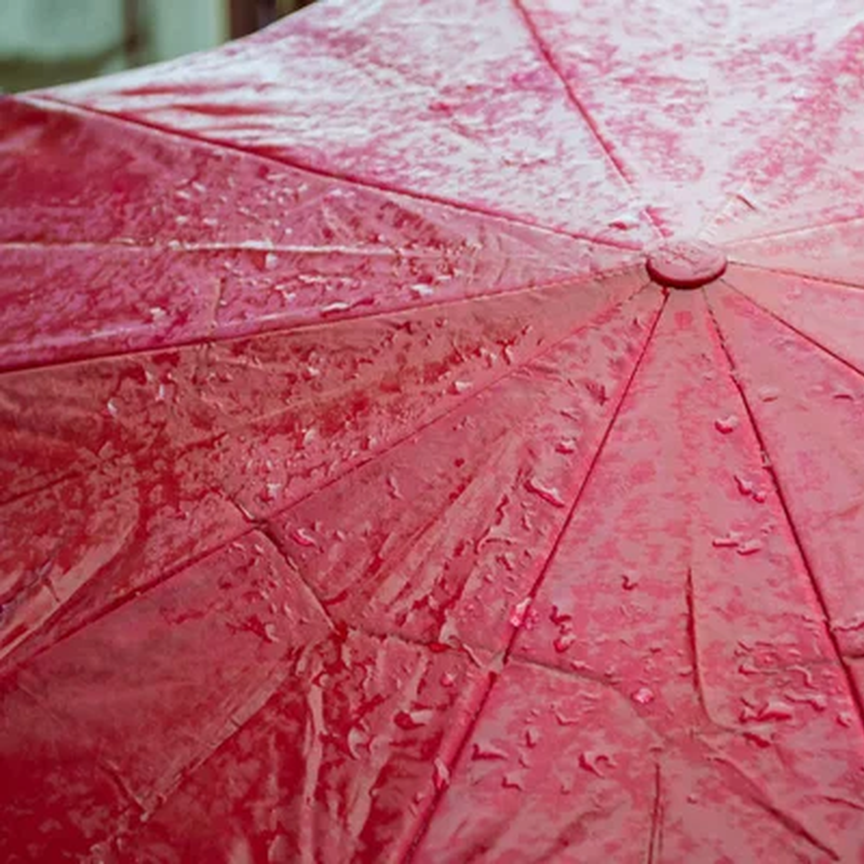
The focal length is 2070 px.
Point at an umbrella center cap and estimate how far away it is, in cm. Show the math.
Position in the image: (685, 264)
Edge pixels: (649, 266), (726, 262)
Size in the image = √((726 - 649)² + (266 - 262)²) = 77 px
Real size ≈ 3.5 cm
Depth = focal length × real size / size in the image = 2070 × 3.5 / 77 = 94.1 cm
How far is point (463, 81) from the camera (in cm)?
108.5
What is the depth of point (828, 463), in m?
0.89
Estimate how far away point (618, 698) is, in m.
0.83
